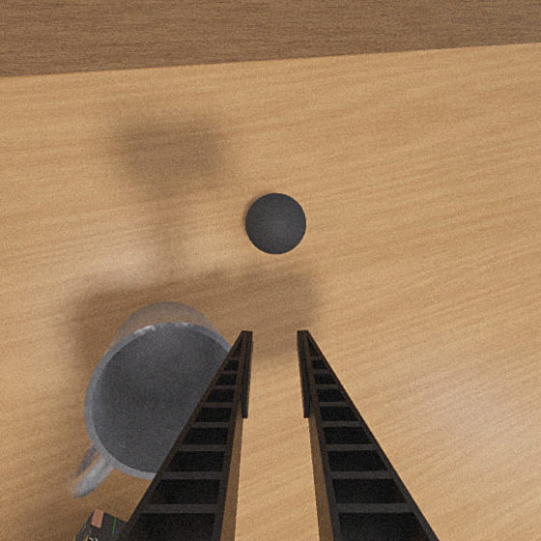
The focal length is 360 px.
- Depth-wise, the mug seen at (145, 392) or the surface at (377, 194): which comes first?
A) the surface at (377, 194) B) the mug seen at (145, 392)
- B
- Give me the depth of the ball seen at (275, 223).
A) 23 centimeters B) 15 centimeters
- A
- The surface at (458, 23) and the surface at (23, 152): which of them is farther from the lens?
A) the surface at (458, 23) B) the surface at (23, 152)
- A
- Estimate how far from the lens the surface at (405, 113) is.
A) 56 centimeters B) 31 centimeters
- B
